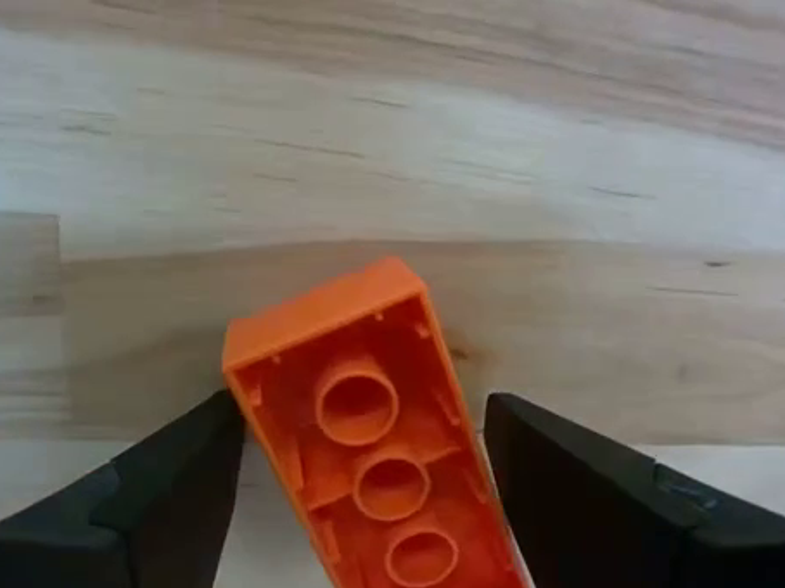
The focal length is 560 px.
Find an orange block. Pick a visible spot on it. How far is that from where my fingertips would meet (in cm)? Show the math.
Where the fingertips would meet: pixel (366, 414), depth ≈ 11.0 cm
Orange block: pixel (334, 362), depth ≈ 8.3 cm
Ahead = object depth − fingertip depth = 8.3 − 11.0 = -2.7 cm
Right of the fingertips ≈ -0.7 cm
Down from the fingertips ≈ -1.2 cm
Straight-line distance = √(ahead² + right² + down²) = √((-2.7)² + (-0.7)² + (-1.2)²) = 3.0 cm
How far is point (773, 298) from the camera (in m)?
0.099
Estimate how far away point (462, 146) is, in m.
0.087
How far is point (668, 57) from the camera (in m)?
0.085
